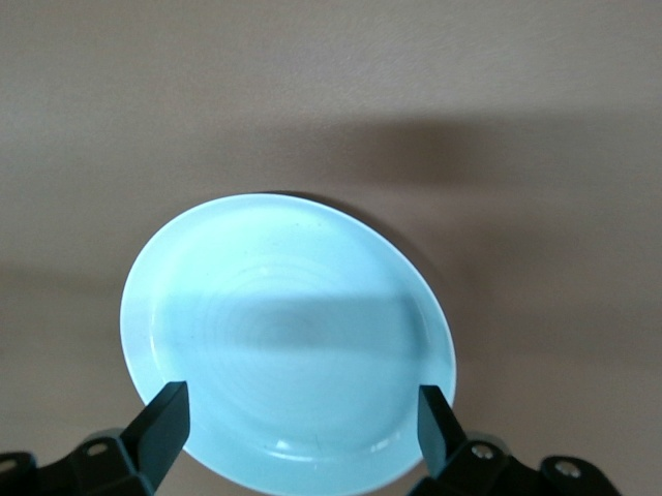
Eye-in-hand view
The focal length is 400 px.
Estimate depth: the spot at <310, 402>. (in inches)
9.4
Measure the straight-line distance from the spot at <131, 41> to the spot at <157, 286>. (in inches)
5.0
Where along the depth axis is the spot at <187, 152>, counting from the camera (inches)?
8.2
Depth to the spot at <157, 286>, please. (in inches)
9.0
Estimate the distance between the camera and the spot at <131, 41>. (in inches)
7.7
